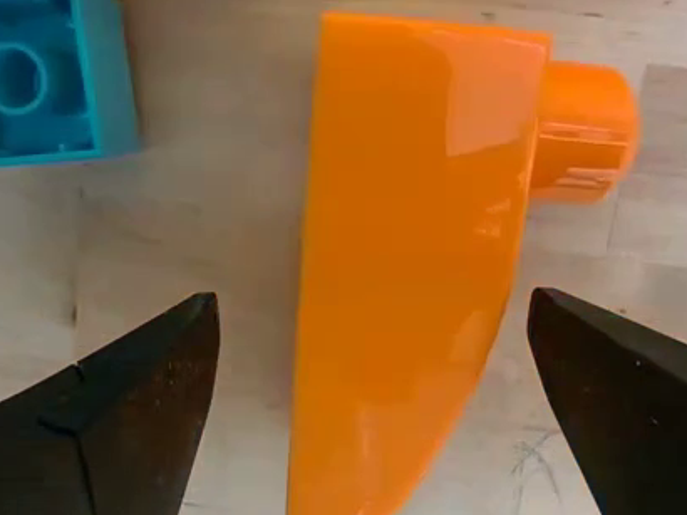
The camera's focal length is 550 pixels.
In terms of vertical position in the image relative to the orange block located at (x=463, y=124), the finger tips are further down.
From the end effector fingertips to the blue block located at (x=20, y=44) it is 3.5 inches.
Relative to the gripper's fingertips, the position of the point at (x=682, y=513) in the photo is lower.
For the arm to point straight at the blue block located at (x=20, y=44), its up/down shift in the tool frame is 2.1 inches up.
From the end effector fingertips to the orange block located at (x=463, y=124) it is 1.6 inches.
